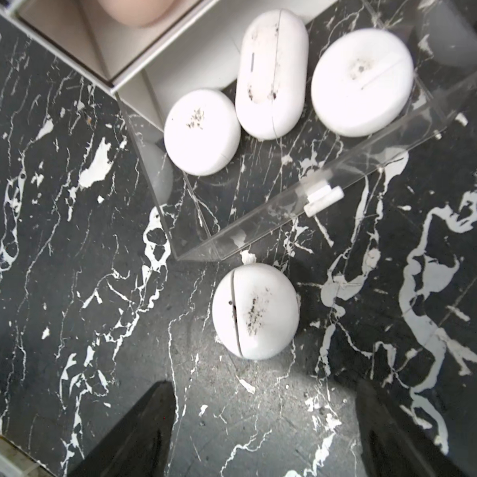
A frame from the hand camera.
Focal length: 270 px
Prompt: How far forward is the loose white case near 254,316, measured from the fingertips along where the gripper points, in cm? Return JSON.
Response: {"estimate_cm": 4.7}

